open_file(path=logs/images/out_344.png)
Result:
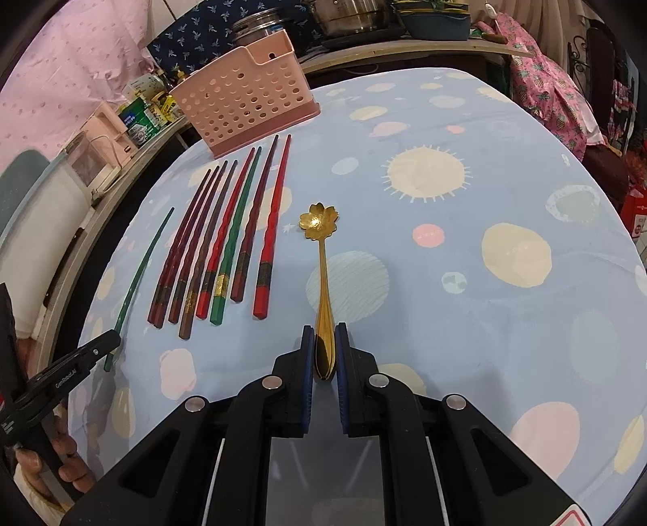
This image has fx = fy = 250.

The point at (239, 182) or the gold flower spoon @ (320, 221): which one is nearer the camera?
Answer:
the gold flower spoon @ (320, 221)
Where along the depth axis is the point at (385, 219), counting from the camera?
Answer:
15.9 cm
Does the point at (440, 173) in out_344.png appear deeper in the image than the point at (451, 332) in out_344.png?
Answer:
yes
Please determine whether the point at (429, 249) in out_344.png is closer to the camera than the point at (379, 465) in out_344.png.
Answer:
no
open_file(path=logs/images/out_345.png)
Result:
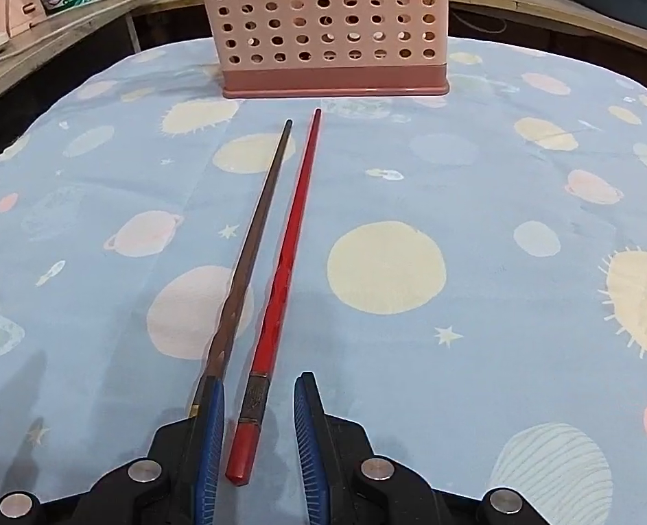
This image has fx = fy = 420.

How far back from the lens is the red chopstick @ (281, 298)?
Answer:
17.2 cm
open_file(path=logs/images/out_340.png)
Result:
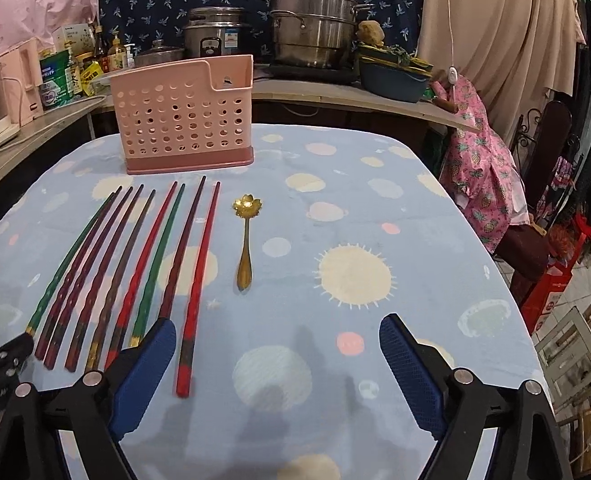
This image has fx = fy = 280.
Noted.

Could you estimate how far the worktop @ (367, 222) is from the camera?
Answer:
27.8 cm
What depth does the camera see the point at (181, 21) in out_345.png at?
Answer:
68.2 cm
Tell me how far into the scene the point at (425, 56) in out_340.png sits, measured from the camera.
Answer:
87.1 cm
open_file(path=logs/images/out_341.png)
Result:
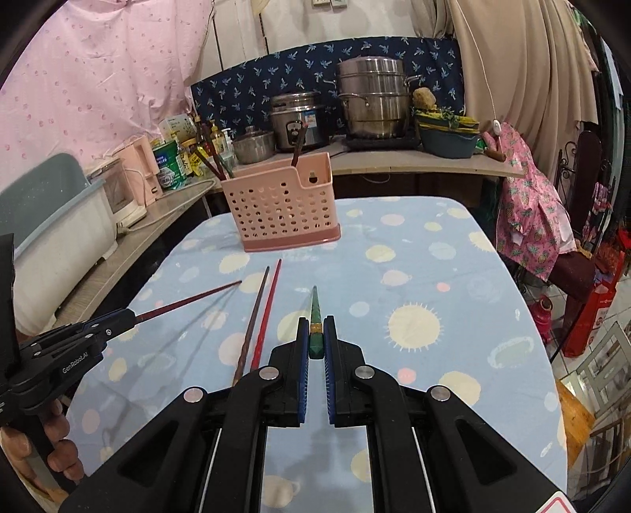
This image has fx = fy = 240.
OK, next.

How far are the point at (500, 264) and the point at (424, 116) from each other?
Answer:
61.1 cm
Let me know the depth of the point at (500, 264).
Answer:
30.7 cm
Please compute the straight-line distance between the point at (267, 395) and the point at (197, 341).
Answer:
27.6 cm
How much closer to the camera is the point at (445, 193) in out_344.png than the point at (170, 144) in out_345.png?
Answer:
12.1 cm
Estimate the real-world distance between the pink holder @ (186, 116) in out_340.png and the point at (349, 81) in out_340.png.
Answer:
66.9 cm
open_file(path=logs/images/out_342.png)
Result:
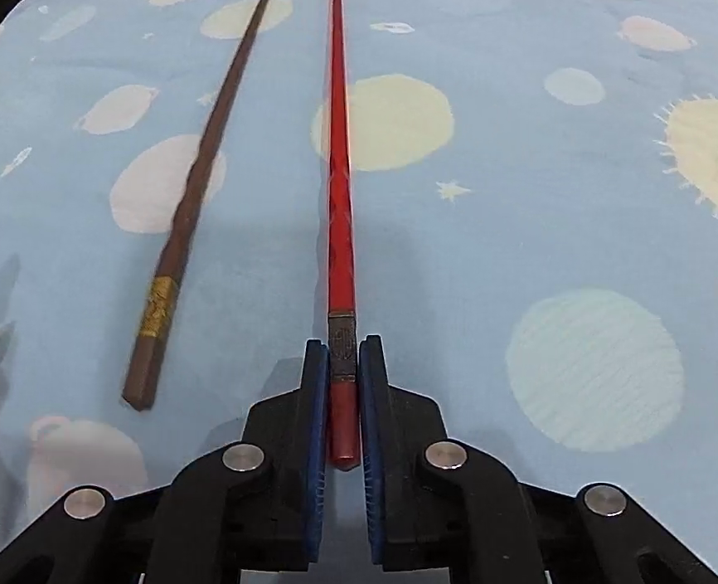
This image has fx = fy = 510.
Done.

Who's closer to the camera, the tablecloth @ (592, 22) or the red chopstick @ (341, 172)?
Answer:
the red chopstick
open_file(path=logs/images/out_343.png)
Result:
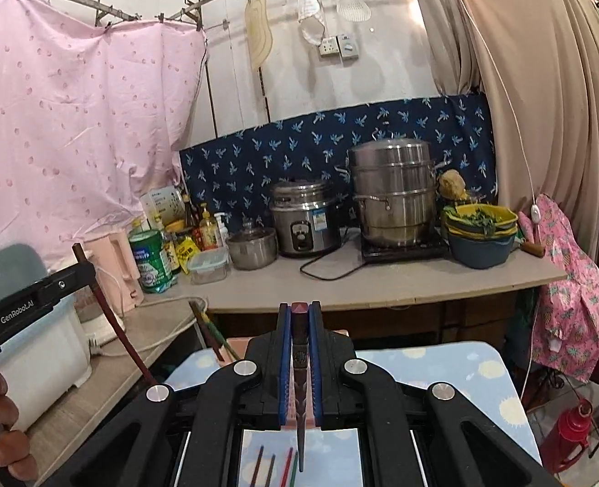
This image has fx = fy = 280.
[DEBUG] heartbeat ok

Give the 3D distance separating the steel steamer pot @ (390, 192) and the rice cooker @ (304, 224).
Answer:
31.6 cm
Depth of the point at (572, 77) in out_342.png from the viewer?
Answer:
18.3 cm
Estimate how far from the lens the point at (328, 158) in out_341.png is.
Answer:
38.4 cm
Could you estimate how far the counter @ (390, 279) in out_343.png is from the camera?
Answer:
75.3 cm
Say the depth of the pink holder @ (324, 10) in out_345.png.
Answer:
26.6 cm
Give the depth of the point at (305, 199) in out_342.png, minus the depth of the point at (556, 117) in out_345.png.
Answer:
-11.8 cm
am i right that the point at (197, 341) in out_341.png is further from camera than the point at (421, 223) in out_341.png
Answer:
no
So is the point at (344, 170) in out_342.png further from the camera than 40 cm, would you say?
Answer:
no
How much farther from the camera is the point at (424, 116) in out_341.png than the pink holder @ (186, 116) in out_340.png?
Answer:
35.1 cm
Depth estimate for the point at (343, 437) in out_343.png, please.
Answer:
34.6 cm
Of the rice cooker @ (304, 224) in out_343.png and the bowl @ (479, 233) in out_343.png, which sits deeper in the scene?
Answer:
the rice cooker
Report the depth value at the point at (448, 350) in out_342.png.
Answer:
13.1 cm
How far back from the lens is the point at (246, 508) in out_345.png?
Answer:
11.6 cm
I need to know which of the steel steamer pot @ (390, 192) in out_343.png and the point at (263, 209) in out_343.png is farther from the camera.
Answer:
the point at (263, 209) in out_343.png
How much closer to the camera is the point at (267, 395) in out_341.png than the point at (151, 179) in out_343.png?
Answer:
104.8 cm
